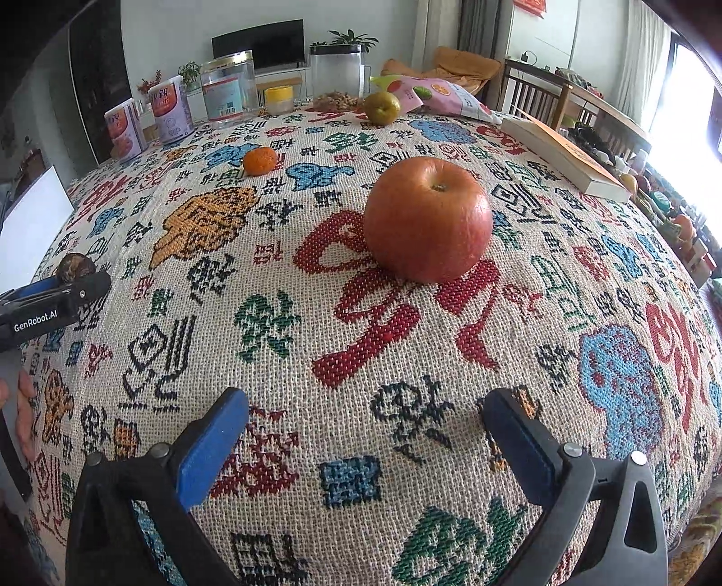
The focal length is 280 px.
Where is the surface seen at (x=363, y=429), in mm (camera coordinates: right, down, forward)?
(-1, 48, 105)

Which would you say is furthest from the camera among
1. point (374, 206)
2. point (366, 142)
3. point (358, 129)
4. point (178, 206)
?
point (358, 129)

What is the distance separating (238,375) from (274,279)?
5.8cm

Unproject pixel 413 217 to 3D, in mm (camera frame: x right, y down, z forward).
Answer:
(21, -41, 116)

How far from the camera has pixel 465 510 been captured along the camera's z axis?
8.4 centimetres

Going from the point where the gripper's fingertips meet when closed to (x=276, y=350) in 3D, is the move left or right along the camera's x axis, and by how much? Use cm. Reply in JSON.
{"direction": "left", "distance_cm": 4.2}

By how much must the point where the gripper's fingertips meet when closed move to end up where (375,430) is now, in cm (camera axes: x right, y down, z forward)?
(0.3, 1.2, -2.5)

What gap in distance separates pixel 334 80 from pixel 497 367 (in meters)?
0.437

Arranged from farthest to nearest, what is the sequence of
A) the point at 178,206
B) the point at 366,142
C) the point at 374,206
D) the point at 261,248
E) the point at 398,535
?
the point at 366,142, the point at 178,206, the point at 261,248, the point at 374,206, the point at 398,535

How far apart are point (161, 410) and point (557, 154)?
470 mm

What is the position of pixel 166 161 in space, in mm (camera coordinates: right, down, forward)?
(-278, -209, 273)

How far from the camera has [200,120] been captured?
1.204 feet

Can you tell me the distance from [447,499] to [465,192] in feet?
0.439

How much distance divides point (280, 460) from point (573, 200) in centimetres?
34.9

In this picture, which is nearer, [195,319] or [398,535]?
[398,535]

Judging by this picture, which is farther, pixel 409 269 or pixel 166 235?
pixel 166 235

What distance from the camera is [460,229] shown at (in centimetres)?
11.5

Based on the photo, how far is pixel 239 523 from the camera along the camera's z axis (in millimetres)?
78

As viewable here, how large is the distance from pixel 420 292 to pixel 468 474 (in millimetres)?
93

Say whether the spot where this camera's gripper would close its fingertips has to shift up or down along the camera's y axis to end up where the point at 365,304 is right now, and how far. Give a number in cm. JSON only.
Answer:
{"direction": "up", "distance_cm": 4.0}

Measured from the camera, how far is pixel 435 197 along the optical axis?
0.374 ft

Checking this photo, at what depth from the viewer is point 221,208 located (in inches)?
7.48

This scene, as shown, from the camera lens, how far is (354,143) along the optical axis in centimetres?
25.9

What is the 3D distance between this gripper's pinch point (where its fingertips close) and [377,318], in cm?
3.3

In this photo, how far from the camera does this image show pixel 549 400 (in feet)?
0.359

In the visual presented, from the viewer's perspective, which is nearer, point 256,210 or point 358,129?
point 256,210

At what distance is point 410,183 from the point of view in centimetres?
11.6
